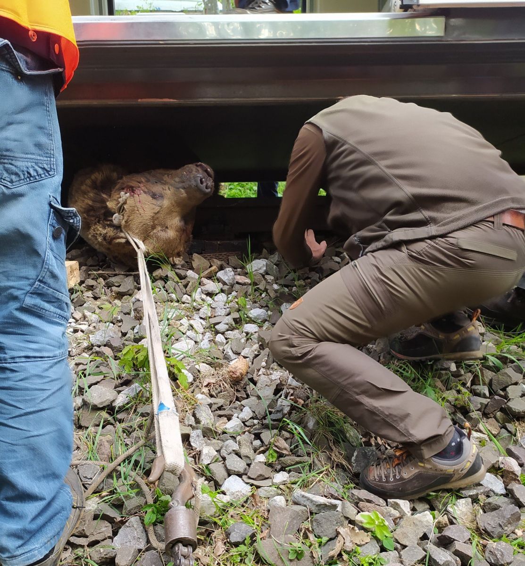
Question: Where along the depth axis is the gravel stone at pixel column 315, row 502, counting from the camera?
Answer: 73.6 inches.

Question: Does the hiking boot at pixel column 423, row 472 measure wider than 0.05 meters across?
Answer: Yes.

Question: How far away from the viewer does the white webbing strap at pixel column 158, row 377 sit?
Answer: 76.6 inches.

